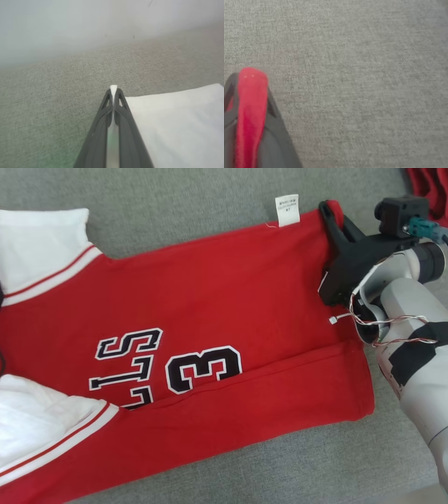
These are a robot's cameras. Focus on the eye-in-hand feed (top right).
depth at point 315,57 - 15 cm
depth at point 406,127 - 13 cm
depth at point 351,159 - 12 cm
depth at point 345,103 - 13 cm
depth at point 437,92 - 15 cm
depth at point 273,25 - 16 cm
